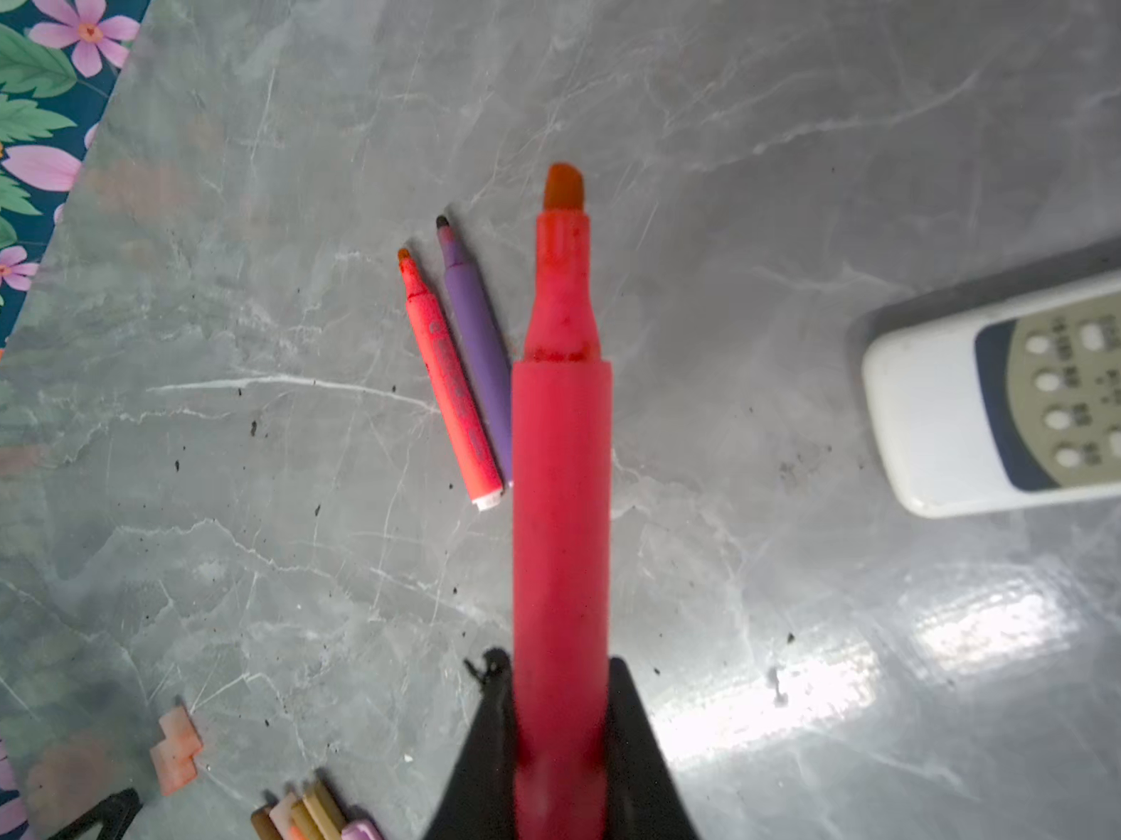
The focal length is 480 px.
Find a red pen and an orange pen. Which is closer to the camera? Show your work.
Red pen: at (564, 383), depth ≈ 6.9 cm
Orange pen: at (422, 306), depth ≈ 22.4 cm
Depths: 6.9 < 22.4
Closer: red pen
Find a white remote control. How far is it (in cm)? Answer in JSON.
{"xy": [1038, 398], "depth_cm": 13.3}
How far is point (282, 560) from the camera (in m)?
0.31
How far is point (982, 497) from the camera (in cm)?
14.0
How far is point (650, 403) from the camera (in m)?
0.19
